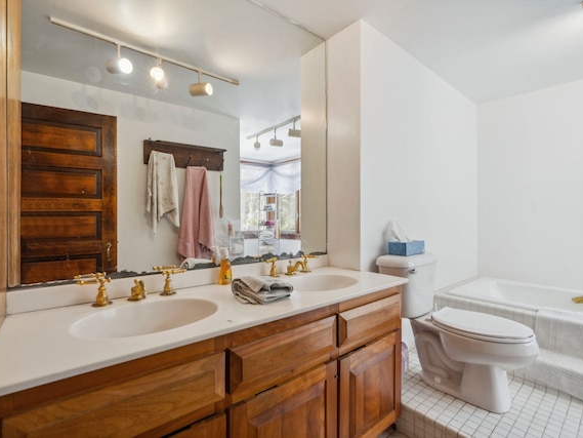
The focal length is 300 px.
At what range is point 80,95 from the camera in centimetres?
122

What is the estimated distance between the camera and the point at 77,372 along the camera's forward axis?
0.69 metres

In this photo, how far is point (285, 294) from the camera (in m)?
1.20

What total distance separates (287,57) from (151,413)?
196 cm

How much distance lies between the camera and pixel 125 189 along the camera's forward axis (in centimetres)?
132

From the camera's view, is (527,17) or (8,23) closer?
(8,23)

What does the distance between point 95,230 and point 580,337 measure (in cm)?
273

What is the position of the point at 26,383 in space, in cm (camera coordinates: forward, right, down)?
(64, -54, 33)

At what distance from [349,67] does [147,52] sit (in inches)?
45.7

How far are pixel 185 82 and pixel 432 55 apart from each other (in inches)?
71.9

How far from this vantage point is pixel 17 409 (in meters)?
0.65

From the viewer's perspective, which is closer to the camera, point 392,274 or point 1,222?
point 1,222

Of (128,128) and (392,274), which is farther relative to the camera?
(392,274)

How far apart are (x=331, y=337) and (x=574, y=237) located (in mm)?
2736

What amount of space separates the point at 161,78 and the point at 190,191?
54 centimetres

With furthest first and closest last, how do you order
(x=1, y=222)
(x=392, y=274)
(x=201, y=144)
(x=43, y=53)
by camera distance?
(x=392, y=274) > (x=201, y=144) > (x=43, y=53) > (x=1, y=222)

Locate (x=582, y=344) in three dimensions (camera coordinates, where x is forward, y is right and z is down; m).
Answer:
(1.82, 1.80, 0.77)

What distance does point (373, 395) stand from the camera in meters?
1.42

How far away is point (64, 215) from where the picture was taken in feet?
3.90

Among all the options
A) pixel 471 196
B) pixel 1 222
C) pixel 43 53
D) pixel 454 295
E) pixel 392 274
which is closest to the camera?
pixel 1 222

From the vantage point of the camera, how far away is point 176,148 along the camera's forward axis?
1455 millimetres

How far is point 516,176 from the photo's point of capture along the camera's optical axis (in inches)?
115

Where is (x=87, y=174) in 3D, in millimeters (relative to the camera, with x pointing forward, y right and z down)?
(1244, -813, -176)
